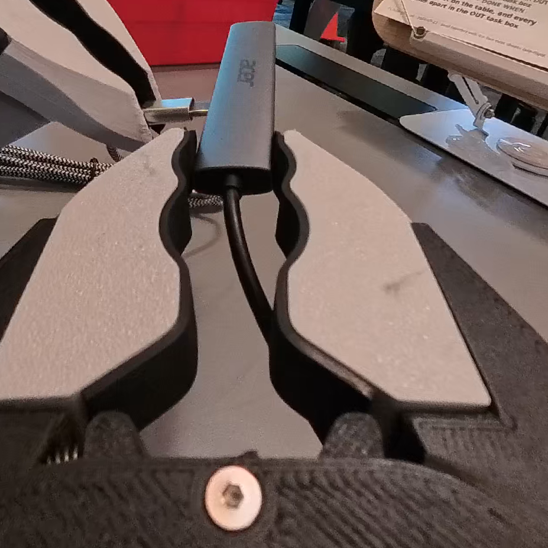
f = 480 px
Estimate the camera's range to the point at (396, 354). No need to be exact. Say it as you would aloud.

eight centimetres

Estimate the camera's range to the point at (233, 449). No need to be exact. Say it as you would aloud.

twenty centimetres

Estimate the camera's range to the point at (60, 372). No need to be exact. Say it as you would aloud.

seven centimetres

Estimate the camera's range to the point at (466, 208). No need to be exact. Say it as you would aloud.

thirty-nine centimetres

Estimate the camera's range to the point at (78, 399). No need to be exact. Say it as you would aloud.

seven centimetres

